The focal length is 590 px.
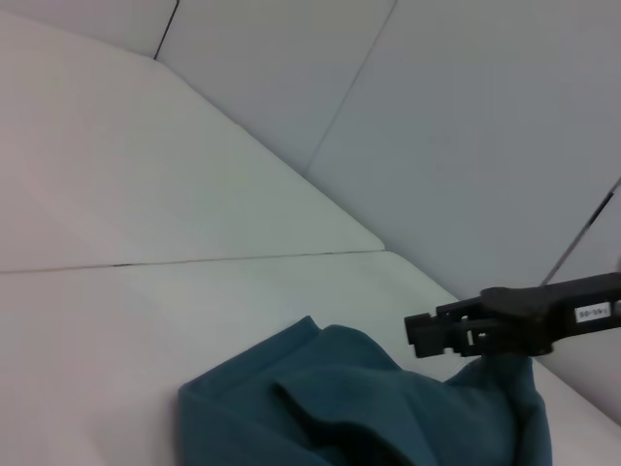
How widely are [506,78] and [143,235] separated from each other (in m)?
0.52

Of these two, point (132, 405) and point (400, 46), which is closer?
point (132, 405)

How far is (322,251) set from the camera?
0.69 meters

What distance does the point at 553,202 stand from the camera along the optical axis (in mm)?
737

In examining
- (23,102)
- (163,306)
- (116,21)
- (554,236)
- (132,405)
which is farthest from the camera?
(116,21)

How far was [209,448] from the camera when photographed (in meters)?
0.31

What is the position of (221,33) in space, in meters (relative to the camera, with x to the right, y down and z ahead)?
(-0.142, -0.351, 1.024)

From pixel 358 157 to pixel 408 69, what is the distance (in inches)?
5.66

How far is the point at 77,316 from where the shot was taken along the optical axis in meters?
0.37

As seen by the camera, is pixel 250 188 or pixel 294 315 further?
pixel 250 188

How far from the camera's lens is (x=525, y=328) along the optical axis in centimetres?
42.7

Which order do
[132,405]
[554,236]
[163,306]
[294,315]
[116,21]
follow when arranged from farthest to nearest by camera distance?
[116,21] > [554,236] > [294,315] > [163,306] > [132,405]

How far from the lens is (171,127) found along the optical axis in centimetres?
79.9

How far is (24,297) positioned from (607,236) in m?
0.63

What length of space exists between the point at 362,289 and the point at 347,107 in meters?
0.36

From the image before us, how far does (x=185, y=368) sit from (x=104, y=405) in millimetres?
69

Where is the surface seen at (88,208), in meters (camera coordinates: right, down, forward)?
(-0.178, -0.024, 0.493)

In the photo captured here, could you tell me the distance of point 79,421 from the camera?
11.78 inches

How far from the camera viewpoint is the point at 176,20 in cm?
107.3

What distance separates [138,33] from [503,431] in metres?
0.91

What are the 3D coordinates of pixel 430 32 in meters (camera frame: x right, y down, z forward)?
(0.175, -0.284, 0.824)

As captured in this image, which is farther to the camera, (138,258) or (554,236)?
(554,236)

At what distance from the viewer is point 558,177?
0.73 metres
